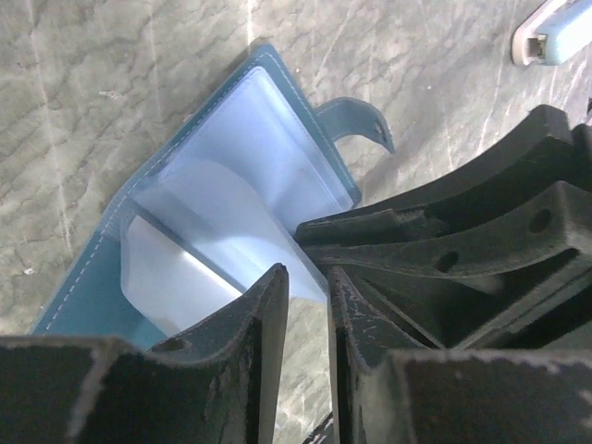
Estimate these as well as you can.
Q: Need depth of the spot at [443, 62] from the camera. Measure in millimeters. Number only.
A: 249
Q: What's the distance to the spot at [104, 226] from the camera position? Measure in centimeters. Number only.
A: 14.6
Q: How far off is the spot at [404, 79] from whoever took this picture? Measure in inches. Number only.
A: 9.1
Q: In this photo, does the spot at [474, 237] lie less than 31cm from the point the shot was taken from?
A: yes
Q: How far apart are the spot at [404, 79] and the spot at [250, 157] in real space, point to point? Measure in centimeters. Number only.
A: 11.7
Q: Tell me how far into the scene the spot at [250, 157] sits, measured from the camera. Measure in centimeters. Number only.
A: 17.0
